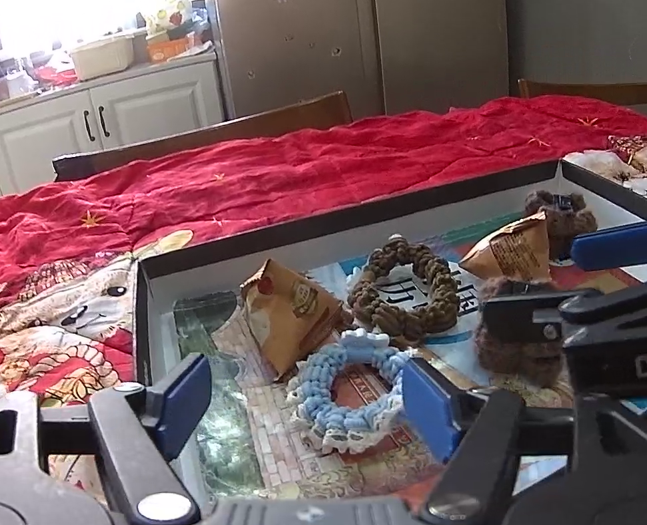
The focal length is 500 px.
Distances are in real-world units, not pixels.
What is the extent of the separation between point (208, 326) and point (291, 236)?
0.253ft

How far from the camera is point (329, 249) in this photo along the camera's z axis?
0.314 metres

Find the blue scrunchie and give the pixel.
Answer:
(350, 396)

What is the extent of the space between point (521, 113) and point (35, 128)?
1614mm

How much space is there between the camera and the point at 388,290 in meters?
0.287

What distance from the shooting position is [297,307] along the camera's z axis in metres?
0.232

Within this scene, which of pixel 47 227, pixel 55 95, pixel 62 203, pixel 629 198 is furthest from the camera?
pixel 55 95

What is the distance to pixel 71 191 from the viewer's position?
1.565 feet

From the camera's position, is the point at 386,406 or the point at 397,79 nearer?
the point at 386,406

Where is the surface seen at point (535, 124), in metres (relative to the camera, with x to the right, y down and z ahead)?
(0.264, -0.169, 0.561)

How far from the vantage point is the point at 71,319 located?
0.999 ft

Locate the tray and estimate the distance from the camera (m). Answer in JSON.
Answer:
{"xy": [350, 214], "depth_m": 0.316}

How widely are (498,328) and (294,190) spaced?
293 mm

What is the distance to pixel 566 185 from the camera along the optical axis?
1.157 feet

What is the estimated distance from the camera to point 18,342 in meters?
0.286

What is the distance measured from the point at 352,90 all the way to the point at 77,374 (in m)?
1.313

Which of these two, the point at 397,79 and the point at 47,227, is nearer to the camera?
the point at 47,227

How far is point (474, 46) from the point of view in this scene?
1430 millimetres

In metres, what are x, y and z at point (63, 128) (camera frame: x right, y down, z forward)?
(-0.929, -0.476, 1.556)
